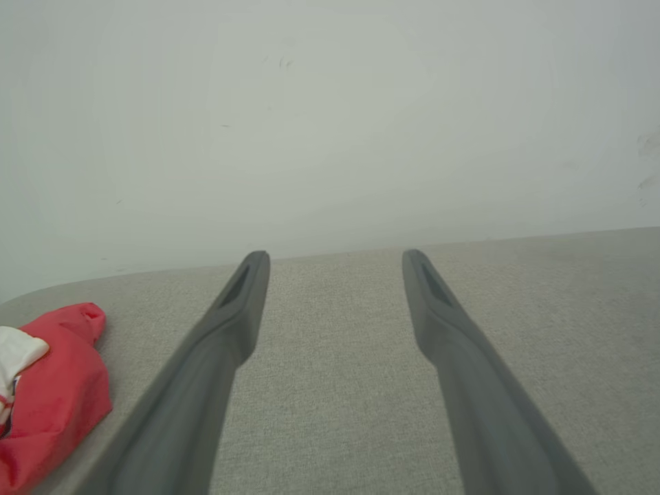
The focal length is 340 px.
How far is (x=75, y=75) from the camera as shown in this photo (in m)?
0.519

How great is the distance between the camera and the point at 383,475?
0.206 m

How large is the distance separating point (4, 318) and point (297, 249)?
0.430 m

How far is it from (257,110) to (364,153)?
19.6 cm

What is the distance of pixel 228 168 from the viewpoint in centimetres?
59.9

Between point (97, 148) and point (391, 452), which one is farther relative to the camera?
point (97, 148)

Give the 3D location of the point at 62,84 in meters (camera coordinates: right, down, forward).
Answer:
(-0.421, -0.255, 0.522)

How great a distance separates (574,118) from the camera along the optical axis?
1.968ft

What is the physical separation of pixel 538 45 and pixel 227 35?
1.707ft

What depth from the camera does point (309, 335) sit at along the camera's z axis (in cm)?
31.7

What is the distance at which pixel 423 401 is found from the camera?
24.6 cm

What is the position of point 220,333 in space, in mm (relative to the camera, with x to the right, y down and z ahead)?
(-25, 19, 78)

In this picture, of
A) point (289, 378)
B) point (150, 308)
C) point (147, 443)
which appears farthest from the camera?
point (150, 308)

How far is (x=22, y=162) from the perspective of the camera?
569 mm

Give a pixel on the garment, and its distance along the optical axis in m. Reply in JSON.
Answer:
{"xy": [40, 405], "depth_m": 0.226}

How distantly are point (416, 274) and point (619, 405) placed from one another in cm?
26.1

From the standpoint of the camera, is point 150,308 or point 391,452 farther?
point 150,308

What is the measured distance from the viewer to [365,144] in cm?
59.5
